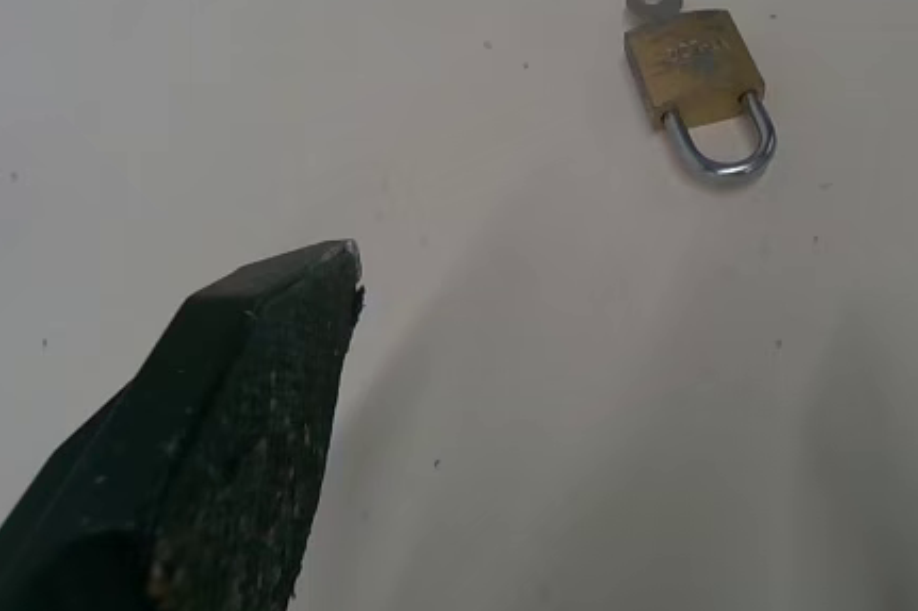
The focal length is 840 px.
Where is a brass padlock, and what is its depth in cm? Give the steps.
Location: (697, 77)
Edge pixels: (644, 104), (751, 56)
Apparent size = sqrt((751 - 644)^2 + (104 - 56)^2) = 117 px
True size: about 2.5 cm
Distance from the camera = focal length * true size / apparent size = 840 * 2.5 / 117 = 17.9 cm
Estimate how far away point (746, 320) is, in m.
0.15
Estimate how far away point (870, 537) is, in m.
0.12
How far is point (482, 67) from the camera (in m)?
0.19
